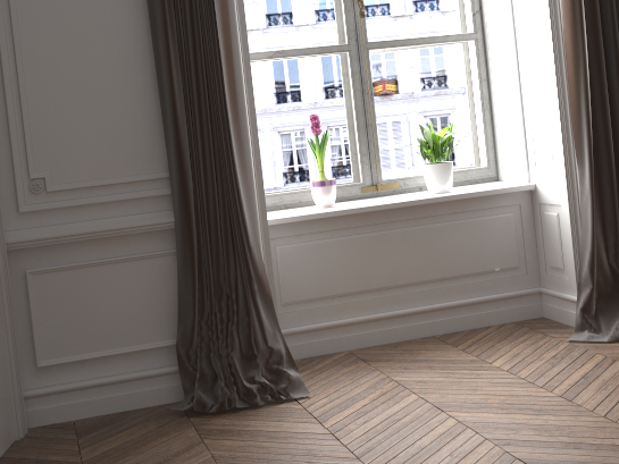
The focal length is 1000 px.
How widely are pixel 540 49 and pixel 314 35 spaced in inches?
136

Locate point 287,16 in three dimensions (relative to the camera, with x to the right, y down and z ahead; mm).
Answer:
(-173, -1742, 7990)

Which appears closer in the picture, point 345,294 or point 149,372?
point 149,372

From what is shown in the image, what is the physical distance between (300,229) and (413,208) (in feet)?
1.94

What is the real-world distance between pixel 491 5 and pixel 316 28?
2984 mm

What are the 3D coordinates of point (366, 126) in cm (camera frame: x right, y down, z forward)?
(30, -55, 524)

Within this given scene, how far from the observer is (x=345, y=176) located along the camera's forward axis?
8.22 m

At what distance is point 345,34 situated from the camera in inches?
208

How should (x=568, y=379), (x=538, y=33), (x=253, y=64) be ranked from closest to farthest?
(x=568, y=379) → (x=538, y=33) → (x=253, y=64)

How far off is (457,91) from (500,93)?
9.78 feet

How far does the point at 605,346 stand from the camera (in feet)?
14.9

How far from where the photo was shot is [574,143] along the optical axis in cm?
479

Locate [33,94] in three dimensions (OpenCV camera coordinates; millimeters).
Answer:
(-1146, -570, 4114)

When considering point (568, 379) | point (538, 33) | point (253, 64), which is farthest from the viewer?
point (253, 64)

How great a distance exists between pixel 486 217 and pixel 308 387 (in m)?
1.38

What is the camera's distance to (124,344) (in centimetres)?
430

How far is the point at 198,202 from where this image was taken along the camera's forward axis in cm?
424

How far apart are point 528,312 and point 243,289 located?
169 cm

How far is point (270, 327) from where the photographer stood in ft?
14.2

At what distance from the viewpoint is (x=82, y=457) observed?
375 cm

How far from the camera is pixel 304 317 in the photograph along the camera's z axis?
192 inches

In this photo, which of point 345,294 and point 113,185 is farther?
point 345,294

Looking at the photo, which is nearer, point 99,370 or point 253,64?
point 99,370
